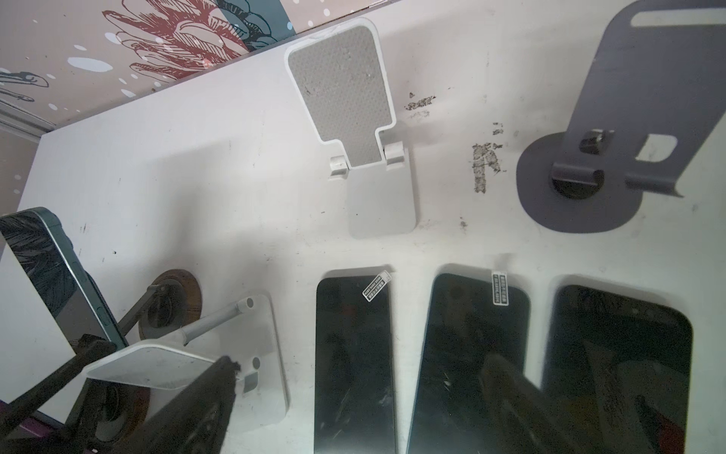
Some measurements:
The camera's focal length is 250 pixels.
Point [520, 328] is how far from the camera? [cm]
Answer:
18.6 cm
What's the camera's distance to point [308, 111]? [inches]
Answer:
7.6 in
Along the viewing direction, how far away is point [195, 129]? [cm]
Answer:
37.8 cm
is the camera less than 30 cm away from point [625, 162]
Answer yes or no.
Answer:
Yes
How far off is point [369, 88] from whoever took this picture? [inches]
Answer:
7.0 in
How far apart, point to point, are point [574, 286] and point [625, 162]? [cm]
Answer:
8.4 cm
